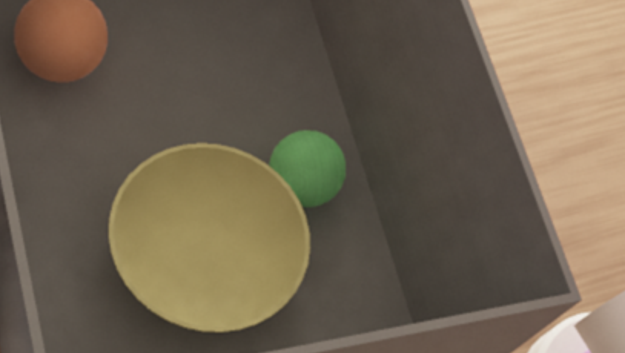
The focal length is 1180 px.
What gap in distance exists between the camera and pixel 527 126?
97.8 centimetres

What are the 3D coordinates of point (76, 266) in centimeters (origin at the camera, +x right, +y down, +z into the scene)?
(-16.7, 6.3, 82.2)

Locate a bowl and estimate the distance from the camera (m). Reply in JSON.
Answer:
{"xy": [209, 237], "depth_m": 0.854}

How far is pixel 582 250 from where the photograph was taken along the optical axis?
939 mm

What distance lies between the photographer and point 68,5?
83.5cm

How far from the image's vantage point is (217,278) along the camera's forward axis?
841 mm

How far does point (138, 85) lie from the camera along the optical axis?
899 millimetres

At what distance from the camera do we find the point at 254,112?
0.914 meters

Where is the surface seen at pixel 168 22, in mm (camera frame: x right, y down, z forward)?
(-115, -122, 930)

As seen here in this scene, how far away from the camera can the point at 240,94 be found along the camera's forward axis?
3.012 feet

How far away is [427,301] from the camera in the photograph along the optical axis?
84.0 centimetres

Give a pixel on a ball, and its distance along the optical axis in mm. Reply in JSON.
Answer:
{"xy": [60, 36], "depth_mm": 828}
